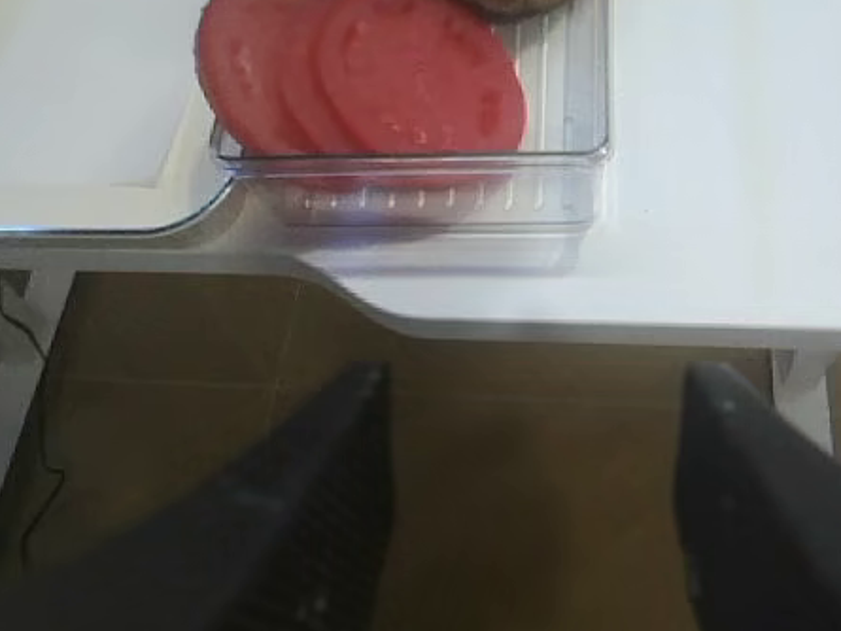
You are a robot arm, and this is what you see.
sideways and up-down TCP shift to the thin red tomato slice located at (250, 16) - left: 10cm / up: 2cm
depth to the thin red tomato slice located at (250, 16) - 31cm
